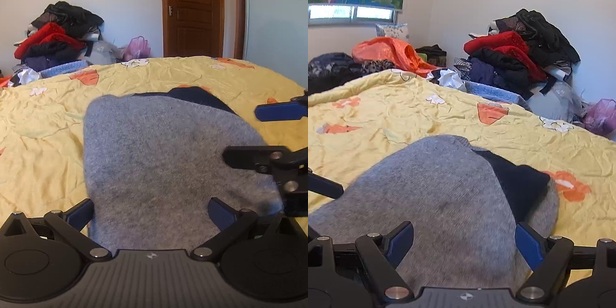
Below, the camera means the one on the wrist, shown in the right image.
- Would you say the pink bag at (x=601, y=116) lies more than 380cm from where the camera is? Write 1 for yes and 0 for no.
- 0
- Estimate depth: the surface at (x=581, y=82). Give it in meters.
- 1.982m
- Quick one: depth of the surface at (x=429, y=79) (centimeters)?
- 96.0cm
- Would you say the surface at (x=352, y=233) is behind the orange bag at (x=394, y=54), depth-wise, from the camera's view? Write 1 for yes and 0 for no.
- 0
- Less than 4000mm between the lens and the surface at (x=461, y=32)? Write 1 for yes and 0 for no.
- 1
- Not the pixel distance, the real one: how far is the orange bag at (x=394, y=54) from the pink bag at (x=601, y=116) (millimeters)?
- 1660mm
